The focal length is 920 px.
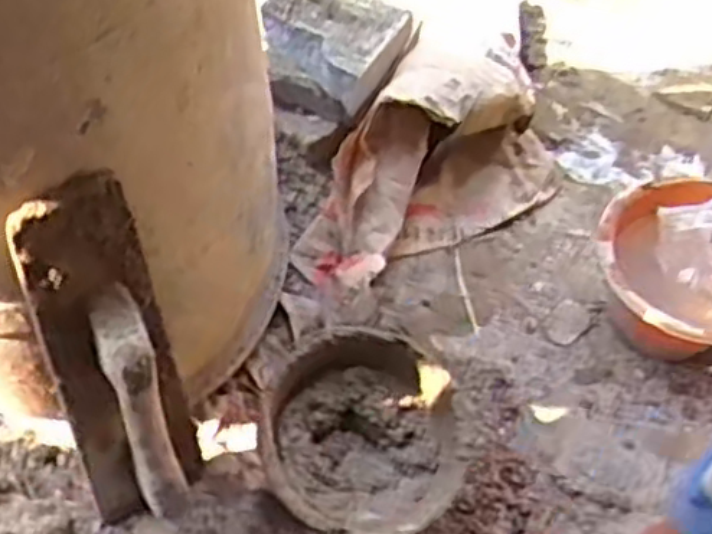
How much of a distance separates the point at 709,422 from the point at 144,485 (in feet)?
2.377

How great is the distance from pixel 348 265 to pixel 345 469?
11.30 inches

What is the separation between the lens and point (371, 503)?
106.6 cm

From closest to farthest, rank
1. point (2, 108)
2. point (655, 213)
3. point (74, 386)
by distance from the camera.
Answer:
point (2, 108)
point (74, 386)
point (655, 213)

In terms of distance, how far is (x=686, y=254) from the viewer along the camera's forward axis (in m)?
1.190

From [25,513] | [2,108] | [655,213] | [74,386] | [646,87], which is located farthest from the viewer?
[646,87]

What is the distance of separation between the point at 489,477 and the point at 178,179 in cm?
61.1

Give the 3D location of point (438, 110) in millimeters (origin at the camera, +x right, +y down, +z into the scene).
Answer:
(116, -219, 1280)

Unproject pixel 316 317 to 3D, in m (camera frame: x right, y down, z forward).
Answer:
(-0.054, 0.068, 1.244)

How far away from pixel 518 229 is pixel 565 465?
358 mm

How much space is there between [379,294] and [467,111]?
11.49 inches

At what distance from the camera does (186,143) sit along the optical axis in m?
0.868

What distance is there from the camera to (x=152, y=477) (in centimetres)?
99.6

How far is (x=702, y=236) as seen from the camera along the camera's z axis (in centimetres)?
119.0

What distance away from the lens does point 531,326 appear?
1290 millimetres

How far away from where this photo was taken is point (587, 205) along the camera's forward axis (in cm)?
141.9

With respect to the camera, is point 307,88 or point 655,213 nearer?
point 655,213

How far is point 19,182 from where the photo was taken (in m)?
0.759

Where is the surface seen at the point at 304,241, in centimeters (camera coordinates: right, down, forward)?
(-7.4, -3.8, 132.3)

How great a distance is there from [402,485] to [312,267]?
35.8 centimetres

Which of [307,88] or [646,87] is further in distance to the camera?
[646,87]

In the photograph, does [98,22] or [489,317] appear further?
[489,317]

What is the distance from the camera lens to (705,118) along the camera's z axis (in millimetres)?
1521
